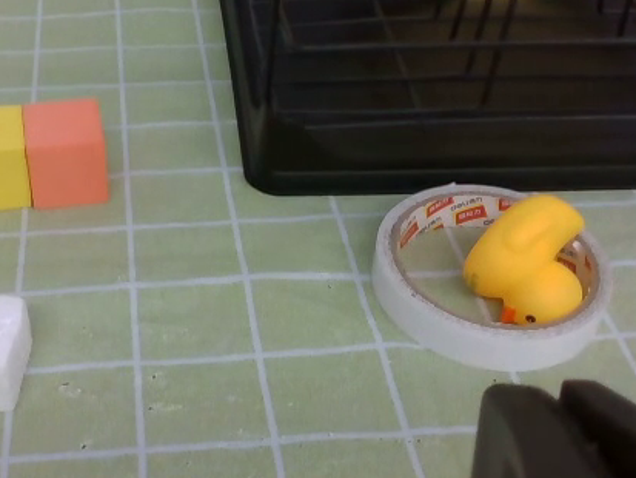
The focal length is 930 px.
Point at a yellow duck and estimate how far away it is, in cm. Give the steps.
Position in the image: (510, 265)
Edges: (495, 222), (578, 306)
Span in pixels = √((578 − 495)² + (306 − 222)²) = 118 px
Physical span ≈ 4.6 cm
Distance from the camera = focal length × physical span / span in pixels = 930 × 4.6 / 118 = 36.3 cm
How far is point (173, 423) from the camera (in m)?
0.352
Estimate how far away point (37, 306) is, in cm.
40.0
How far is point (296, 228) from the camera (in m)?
0.437
